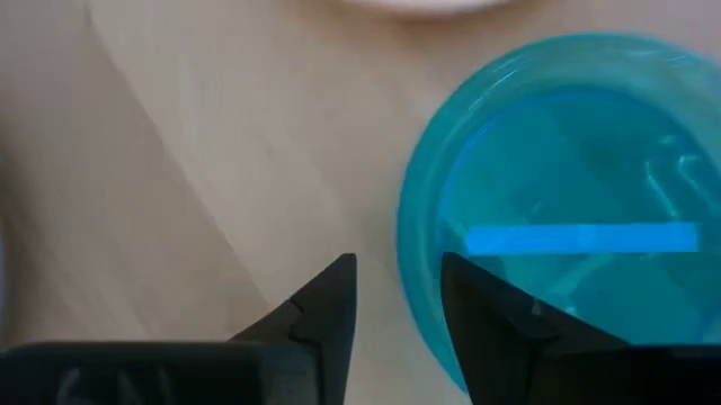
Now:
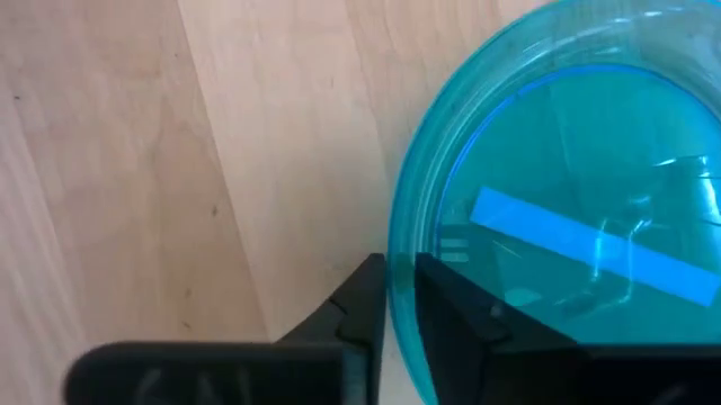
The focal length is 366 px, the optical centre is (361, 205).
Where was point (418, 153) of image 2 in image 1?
[405, 257]
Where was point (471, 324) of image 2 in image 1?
on the gripper
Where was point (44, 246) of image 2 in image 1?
out of view
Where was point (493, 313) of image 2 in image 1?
on the gripper
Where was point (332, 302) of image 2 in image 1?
on the gripper
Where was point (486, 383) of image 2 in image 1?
on the gripper
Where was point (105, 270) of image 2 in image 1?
out of view
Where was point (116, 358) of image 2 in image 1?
on the gripper
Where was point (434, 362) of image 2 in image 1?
on the gripper
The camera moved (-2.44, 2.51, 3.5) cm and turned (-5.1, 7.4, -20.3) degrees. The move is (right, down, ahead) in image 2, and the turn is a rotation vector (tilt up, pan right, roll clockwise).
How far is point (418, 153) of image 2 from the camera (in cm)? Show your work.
In image 1: (405, 257)
Lens distortion: small
Corrected for the turn = (405, 257) rotated by (5.1, -7.4, 20.3) degrees = (343, 228)
Parallax in x = 343 - 418 = -75 px
Pixels from centre = 343 - 361 = -18 px
Depth = (focal length * move right - pixels from centre * move ahead) / parallax = (366 * (-2.44) - (-18) * 3.5) / (-75) = (-893.04 - (-63)) / (-75) = -830.04 / (-75) = 11.1 cm
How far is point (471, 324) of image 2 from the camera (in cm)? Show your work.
In image 1: it moves with the camera, so can't triangulate
Depth: about 6.4 cm
